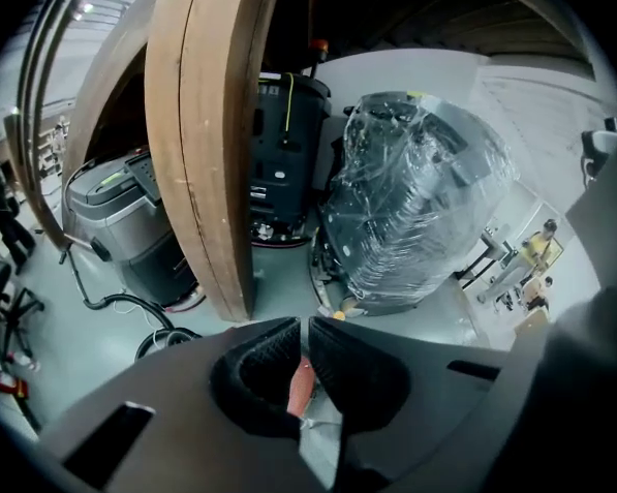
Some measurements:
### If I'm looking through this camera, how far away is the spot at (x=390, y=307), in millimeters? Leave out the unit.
816

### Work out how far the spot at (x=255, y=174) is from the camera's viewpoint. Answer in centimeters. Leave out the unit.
79.0

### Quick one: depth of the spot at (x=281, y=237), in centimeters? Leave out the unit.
109.7

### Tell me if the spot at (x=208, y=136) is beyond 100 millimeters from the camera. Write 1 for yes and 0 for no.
1

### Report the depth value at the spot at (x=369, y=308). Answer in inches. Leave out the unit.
31.1

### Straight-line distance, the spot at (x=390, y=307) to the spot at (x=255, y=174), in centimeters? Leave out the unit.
107.4

